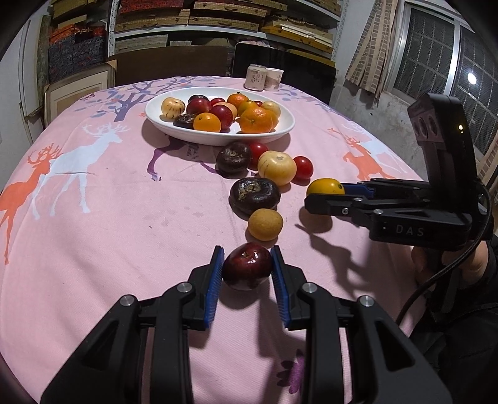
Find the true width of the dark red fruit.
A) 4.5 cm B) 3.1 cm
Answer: B)
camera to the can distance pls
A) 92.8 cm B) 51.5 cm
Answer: B)
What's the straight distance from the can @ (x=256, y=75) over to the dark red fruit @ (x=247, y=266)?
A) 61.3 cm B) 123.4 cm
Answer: A)
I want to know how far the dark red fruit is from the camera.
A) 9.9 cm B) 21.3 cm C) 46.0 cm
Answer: A)
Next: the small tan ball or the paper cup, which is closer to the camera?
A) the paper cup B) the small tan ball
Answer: B)
